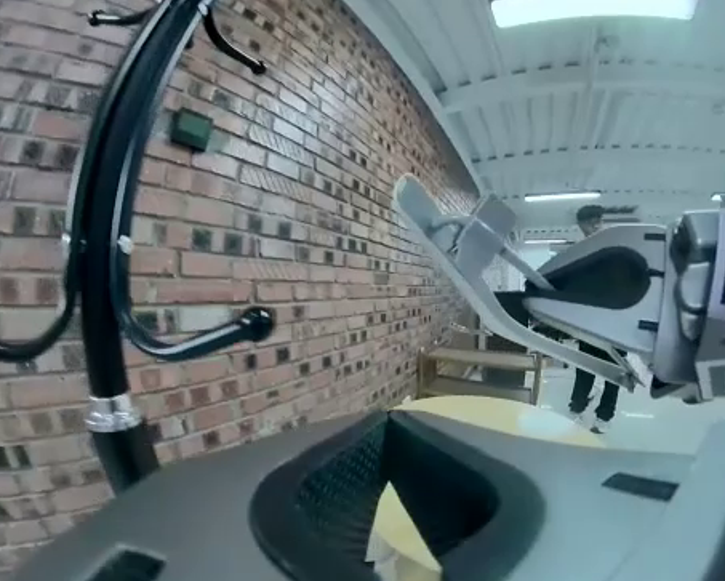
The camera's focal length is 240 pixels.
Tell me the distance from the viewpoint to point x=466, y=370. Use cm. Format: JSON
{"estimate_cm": 260}
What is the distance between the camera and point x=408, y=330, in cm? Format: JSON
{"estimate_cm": 137}
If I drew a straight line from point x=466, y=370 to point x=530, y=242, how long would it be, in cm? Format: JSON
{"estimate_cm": 381}
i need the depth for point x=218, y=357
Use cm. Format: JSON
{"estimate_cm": 56}
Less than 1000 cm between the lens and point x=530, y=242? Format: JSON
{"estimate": true}
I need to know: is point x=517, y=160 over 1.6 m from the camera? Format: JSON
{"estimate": true}
